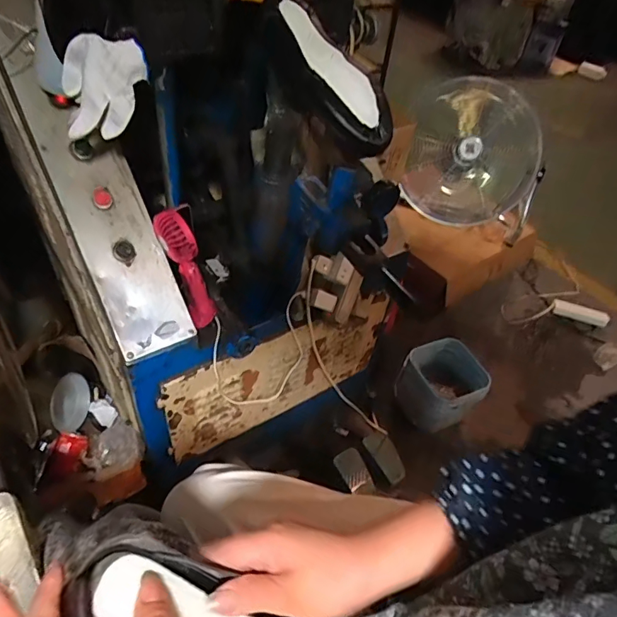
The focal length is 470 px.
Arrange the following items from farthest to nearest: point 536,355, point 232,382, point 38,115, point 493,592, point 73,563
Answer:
1. point 536,355
2. point 232,382
3. point 38,115
4. point 73,563
5. point 493,592

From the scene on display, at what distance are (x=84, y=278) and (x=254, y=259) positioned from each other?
1.056 feet

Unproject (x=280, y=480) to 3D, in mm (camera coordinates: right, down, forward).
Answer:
(-33, 202, 553)

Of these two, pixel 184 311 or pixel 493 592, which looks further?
pixel 184 311

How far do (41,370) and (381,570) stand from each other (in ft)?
2.978

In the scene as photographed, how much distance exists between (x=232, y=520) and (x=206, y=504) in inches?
1.59

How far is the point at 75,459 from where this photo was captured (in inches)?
35.41

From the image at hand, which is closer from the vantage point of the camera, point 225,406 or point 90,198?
point 90,198

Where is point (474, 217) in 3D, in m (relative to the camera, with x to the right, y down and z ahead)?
(0.706, -0.386, 2.028)

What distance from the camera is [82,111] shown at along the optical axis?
24.87 inches

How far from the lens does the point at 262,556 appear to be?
0.341m

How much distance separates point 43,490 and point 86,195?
55.0 centimetres

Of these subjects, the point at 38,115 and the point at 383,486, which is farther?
the point at 383,486

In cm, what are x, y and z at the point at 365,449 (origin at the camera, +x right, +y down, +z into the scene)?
(15.7, 38.6, 129.8)

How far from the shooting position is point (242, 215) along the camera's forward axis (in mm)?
1023

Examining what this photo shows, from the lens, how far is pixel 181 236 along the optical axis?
758mm

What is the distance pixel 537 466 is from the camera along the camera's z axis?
1.222 ft

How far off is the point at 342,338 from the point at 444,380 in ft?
1.598

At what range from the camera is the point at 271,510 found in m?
0.505

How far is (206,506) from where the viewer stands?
526mm

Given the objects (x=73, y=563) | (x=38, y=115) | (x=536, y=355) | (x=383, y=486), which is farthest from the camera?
(x=536, y=355)

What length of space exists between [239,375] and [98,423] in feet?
1.041

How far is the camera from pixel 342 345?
1140 millimetres
